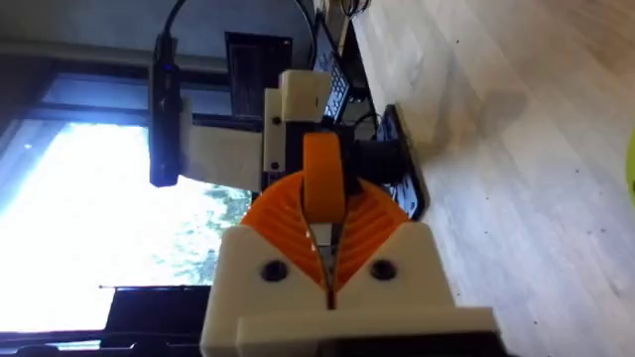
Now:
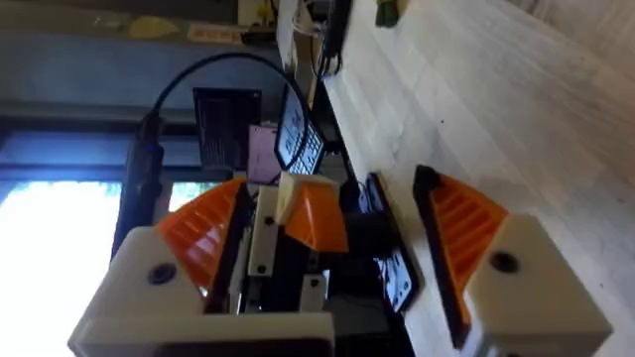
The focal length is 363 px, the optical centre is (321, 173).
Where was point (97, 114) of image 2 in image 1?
[135, 60]
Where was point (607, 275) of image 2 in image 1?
[584, 161]
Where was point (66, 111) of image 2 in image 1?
[106, 56]
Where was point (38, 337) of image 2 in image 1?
[87, 263]
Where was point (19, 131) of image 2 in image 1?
[64, 74]
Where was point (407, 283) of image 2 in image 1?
[413, 204]
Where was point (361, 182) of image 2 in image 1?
[380, 115]
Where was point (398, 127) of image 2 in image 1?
[417, 55]
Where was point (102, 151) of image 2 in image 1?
[140, 96]
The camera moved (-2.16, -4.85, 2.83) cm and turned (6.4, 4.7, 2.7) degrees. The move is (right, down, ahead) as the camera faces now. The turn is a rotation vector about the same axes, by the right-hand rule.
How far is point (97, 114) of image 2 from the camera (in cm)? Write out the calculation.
In image 1: (135, 60)
Lens distortion: small
Corrected for the turn = (135, 60) rotated by (-6.4, -4.7, -2.7) degrees = (97, 109)
Parallax in y = 109 - 114 = -5 px, too small to triangulate
Depth ≈ 277.9 cm
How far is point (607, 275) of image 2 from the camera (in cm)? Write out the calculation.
In image 1: (584, 161)
Lens distortion: small
Corrected for the turn = (584, 161) rotated by (-6.4, -4.7, -2.7) degrees = (541, 190)
Parallax in y = 190 - 275 = -85 px
Pixels from centre = 190 - 173 = 17 px
Depth = (focal length · move down - pixels from centre · move ahead) / parallax = (363 · (-4.85) - 17 · 2.83) / (-85) = (-1760.55 - 48.11) / (-85) = -1808.66 / (-85) = 21.3 cm
